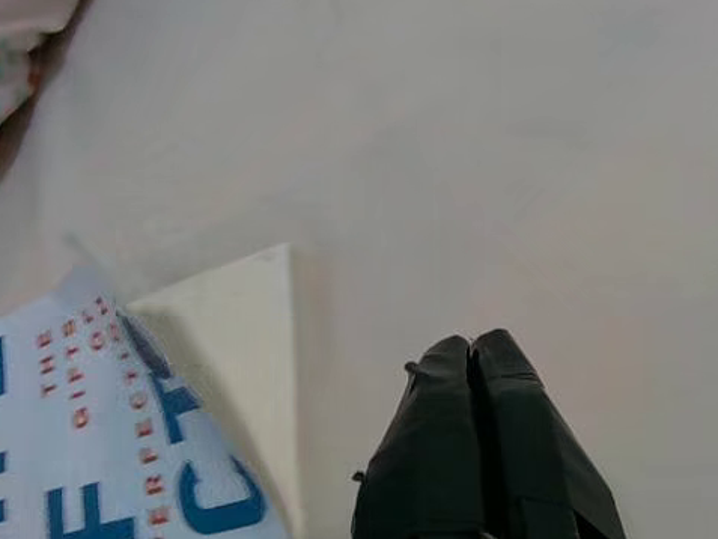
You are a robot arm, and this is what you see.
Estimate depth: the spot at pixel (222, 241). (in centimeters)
around 26 cm
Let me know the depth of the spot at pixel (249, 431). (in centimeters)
around 20 cm
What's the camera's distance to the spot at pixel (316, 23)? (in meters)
around 0.33 m
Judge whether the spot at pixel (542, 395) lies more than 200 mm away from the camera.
nope
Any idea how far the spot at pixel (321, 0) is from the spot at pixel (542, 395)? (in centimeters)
around 31 cm
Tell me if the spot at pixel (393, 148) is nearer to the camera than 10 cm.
nope
